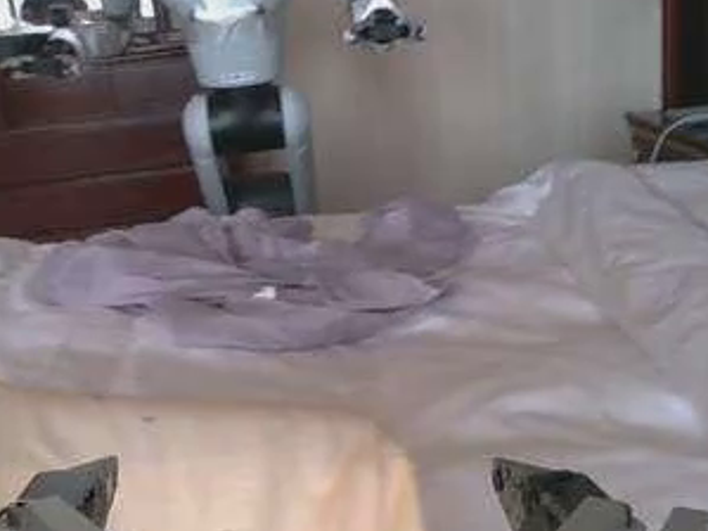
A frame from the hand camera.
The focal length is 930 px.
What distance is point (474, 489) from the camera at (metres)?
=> Maybe 0.711 m.
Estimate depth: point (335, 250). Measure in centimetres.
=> Somewhere near 123.0 cm.
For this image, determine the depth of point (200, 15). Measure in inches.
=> Estimated at 72.5 in.
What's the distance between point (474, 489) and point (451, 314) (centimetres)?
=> Around 39.9 cm, point to point.
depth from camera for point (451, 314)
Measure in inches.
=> That's 43.0 in.
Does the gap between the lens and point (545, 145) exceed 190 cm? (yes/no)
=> Yes
